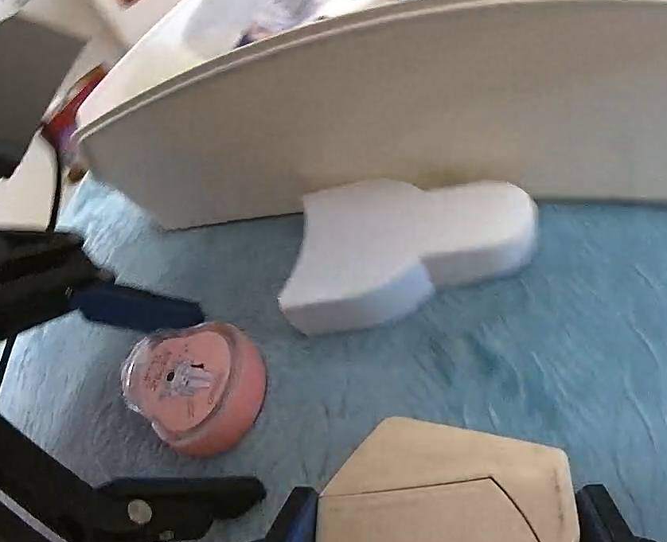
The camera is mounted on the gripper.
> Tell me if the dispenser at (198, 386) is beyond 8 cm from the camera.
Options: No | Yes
Yes
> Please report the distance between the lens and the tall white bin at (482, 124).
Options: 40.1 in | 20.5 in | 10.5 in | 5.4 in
5.4 in
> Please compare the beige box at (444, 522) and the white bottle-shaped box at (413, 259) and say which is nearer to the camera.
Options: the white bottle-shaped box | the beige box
the beige box
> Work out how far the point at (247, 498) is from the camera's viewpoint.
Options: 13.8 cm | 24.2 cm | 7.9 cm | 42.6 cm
13.8 cm
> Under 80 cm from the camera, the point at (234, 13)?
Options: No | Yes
Yes
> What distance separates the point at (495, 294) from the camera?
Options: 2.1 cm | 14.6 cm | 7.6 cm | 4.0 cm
14.6 cm
